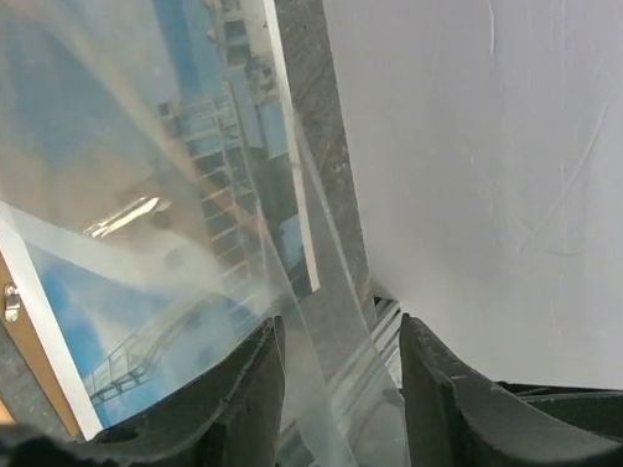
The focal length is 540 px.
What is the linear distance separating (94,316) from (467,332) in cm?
52.0

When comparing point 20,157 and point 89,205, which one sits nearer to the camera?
point 20,157

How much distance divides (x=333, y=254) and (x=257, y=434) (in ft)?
1.796

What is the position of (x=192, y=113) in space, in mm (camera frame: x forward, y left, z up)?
(448, 95, 97)

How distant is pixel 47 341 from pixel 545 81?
0.502m

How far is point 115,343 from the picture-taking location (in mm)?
408

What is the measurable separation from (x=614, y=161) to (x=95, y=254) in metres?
0.494

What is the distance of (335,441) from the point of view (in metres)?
0.682

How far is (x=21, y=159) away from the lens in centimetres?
34.5

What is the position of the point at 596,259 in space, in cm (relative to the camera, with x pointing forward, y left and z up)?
(59.0, -32.6, -3.0)

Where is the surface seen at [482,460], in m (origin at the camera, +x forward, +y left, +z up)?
(0.062, -0.021, -0.027)

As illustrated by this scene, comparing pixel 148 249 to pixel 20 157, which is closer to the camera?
pixel 20 157

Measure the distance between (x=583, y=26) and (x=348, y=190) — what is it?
0.300 metres

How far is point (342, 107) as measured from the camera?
26.84 inches

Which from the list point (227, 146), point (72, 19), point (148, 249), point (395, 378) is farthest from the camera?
point (395, 378)

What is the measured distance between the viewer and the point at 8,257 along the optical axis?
343mm

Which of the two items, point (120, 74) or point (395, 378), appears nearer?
point (120, 74)

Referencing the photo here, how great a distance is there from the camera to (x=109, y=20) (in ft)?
1.263

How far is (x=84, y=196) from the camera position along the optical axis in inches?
14.96

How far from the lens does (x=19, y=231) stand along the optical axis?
0.347 m

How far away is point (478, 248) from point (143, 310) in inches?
16.67

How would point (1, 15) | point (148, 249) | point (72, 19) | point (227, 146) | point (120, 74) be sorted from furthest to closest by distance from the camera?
1. point (227, 146)
2. point (148, 249)
3. point (120, 74)
4. point (72, 19)
5. point (1, 15)

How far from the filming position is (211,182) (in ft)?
1.543
